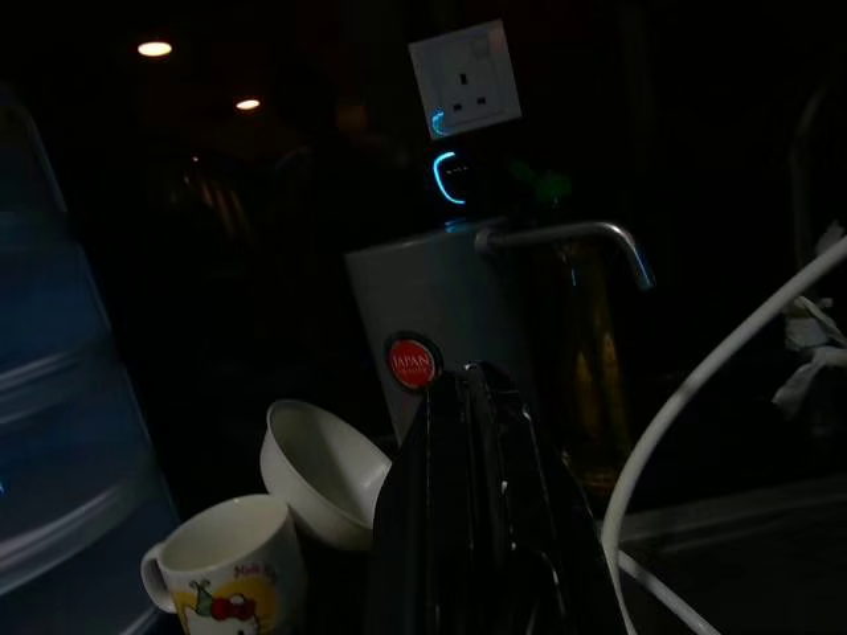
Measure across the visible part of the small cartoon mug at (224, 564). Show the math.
True size ~ 10.8 cm
Opposite edges: (142, 564), (302, 564)
Size in pixels = 302 - 142 = 160 px
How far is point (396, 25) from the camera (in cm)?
44.0
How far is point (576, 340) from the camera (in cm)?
40.8
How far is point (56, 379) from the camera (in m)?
0.357
